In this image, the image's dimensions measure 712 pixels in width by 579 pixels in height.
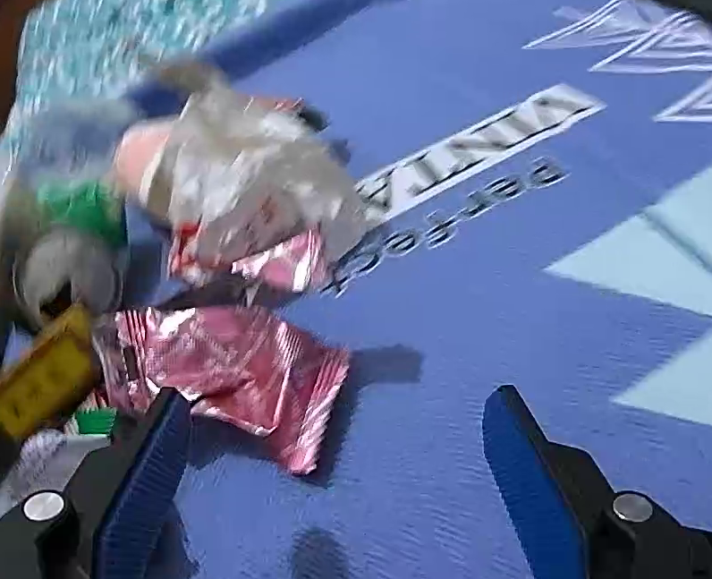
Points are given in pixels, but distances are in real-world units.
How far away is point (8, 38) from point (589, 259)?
237.0cm

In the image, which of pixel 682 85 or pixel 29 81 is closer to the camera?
pixel 682 85

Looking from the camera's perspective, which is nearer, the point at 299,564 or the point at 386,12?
the point at 299,564

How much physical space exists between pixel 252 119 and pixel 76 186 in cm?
11.4

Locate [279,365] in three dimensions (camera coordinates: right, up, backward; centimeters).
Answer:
(-2.3, -2.3, -16.3)

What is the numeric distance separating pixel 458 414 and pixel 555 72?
195mm

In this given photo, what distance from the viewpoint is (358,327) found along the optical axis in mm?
191

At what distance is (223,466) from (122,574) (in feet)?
0.347

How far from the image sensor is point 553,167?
20.6 centimetres

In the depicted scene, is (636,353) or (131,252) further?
(131,252)

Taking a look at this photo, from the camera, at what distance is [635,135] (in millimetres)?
198

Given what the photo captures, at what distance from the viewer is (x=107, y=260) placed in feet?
0.821

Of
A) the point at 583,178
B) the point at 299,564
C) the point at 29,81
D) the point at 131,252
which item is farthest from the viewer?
the point at 29,81

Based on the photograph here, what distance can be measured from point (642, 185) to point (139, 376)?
184mm

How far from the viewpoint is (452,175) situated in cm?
22.9

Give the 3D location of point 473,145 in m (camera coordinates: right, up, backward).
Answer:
(0.053, 0.064, -0.239)

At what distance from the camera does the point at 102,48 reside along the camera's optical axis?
1.158 metres

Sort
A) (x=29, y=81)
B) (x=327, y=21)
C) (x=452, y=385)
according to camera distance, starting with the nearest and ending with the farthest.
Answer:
(x=452, y=385) < (x=327, y=21) < (x=29, y=81)

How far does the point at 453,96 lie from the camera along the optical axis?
28.1 cm

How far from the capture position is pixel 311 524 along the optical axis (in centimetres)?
14.6

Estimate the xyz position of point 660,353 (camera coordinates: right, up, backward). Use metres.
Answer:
(0.085, -0.018, -0.136)

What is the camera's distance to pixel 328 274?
21.7 centimetres

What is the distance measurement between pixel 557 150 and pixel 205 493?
18.6 cm
